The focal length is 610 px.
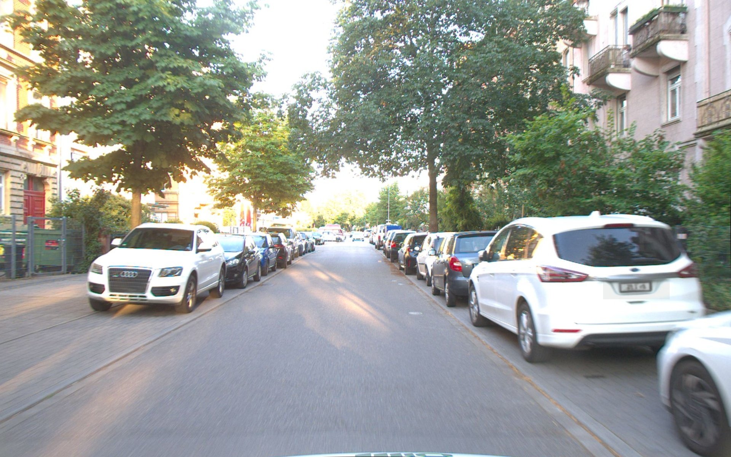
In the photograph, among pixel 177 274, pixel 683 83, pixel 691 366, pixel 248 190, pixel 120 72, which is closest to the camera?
pixel 691 366

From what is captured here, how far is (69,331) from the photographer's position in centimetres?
977

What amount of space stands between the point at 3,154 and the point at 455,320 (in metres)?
23.8

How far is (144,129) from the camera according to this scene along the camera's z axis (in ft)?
45.4

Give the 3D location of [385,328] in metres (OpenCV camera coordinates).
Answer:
(0.23, 1.59, 9.87)

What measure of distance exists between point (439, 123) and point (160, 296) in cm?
1305

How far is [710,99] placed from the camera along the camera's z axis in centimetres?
2028

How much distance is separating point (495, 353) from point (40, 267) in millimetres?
16464

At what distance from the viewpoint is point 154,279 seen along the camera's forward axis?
11.1 m

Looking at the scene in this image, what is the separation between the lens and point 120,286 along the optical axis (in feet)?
36.3

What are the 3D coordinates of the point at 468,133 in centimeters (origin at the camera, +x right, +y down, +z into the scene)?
(350, -313, 2211)

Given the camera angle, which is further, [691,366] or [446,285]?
[446,285]

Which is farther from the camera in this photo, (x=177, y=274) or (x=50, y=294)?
(x=50, y=294)

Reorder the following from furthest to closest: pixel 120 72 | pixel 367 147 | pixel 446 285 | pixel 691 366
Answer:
pixel 367 147 → pixel 120 72 → pixel 446 285 → pixel 691 366

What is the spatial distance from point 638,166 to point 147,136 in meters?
11.3

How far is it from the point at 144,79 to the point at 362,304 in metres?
7.31

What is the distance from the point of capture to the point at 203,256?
1288 cm

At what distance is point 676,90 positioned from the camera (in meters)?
22.6

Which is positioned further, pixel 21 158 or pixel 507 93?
pixel 21 158

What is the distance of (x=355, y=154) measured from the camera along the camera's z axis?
23627 mm

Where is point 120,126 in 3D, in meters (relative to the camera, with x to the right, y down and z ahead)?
(-5.76, -2.16, 14.12)

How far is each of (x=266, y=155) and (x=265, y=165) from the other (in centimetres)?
192

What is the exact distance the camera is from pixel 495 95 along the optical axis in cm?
2325
